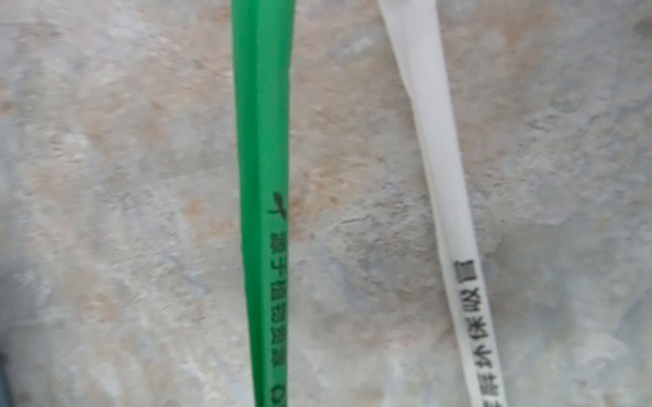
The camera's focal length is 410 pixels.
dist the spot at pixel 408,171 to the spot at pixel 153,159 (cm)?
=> Approx. 8.5 centimeters.
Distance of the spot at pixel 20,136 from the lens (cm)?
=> Approx. 14.5 centimeters.
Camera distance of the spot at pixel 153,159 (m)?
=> Approx. 0.137 meters.
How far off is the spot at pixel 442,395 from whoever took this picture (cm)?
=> Approx. 12.4 centimeters.
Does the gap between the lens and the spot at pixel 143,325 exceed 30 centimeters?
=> No.
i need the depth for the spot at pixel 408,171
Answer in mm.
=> Approx. 124 millimeters.
